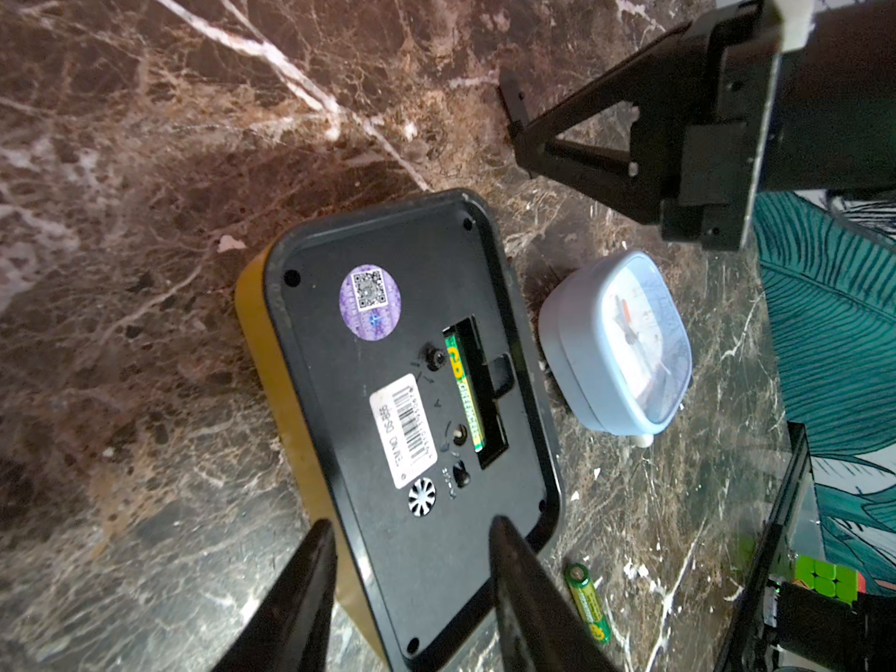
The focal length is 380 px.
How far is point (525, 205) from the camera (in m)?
0.233
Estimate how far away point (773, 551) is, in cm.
44.7
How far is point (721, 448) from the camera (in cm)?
40.1
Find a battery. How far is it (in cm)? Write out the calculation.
Pixel: (584, 594)
Edges: (572, 564), (603, 644)
Span in pixels = √((603 - 572)² + (644 - 564)²) = 86 px
True span ≈ 5.1 cm
Distance from the camera = focal length · true span / span in pixels = 380 · 5.1 / 86 = 22.5 cm
